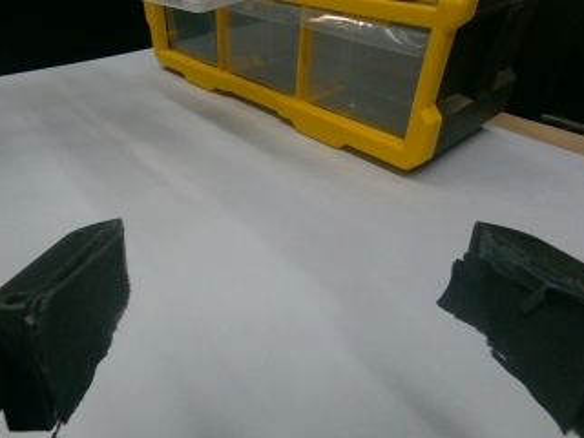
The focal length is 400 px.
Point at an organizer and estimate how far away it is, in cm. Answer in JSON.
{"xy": [384, 73], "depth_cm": 29.9}
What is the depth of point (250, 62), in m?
0.413
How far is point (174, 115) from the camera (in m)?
0.414
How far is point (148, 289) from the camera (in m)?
0.226
